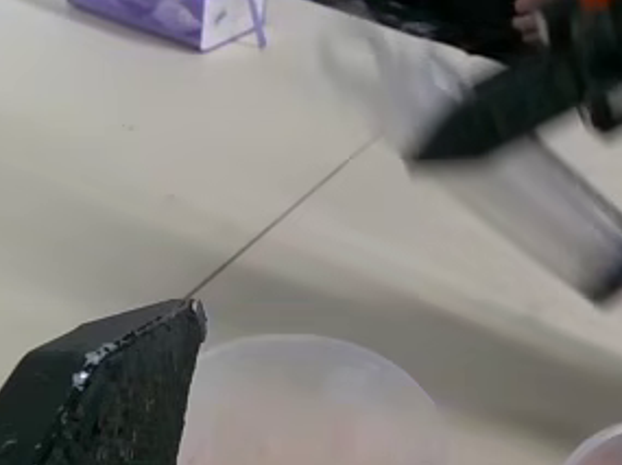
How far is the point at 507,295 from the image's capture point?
44.7 centimetres

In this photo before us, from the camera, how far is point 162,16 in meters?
0.677

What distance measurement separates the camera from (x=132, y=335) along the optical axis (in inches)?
3.33

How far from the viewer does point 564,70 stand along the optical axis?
11.27 inches

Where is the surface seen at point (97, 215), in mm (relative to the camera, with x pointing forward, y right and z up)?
(468, -110, 9)

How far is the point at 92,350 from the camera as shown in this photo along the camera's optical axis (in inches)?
3.07

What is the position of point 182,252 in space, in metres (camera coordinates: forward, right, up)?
(0.448, -0.064, -0.011)

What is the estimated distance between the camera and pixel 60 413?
0.227 feet

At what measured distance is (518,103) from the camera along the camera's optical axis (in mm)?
289

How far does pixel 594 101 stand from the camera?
288mm

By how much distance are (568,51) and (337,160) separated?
27.7 cm

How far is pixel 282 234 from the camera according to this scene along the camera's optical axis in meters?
0.471

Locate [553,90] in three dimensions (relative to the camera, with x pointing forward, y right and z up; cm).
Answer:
(28.7, 8.2, 4.8)
